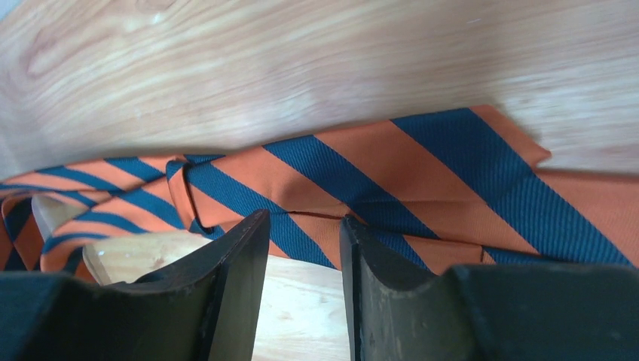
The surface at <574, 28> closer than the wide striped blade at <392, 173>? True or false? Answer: true
